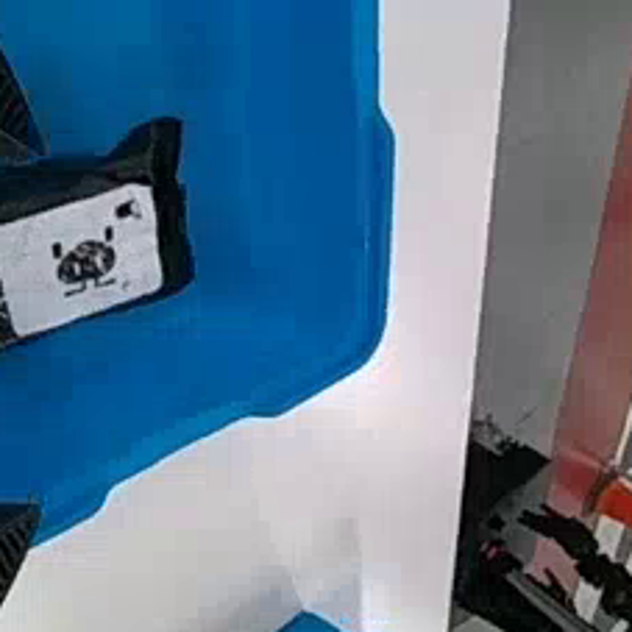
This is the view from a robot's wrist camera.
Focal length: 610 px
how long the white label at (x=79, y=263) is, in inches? 2.5 inches
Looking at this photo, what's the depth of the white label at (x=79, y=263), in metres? 0.239 metres
